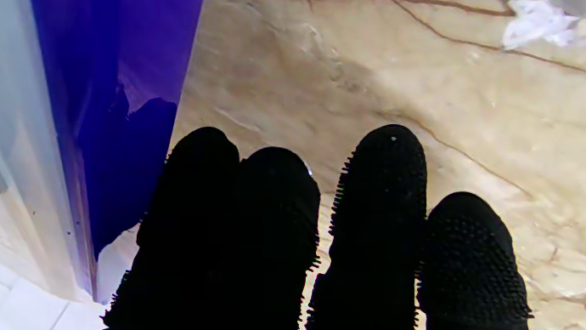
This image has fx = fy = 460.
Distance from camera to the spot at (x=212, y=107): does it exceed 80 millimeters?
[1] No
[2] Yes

2

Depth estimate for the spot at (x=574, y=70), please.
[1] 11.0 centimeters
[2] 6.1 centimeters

1

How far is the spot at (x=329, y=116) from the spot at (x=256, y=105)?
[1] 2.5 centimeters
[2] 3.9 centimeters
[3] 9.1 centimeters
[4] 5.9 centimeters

1

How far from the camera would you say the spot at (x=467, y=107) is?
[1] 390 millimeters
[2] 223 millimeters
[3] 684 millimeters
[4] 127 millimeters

4

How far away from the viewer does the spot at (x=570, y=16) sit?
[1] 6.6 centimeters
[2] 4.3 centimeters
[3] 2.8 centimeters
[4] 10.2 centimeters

4

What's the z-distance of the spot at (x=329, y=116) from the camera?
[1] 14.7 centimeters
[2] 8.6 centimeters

1

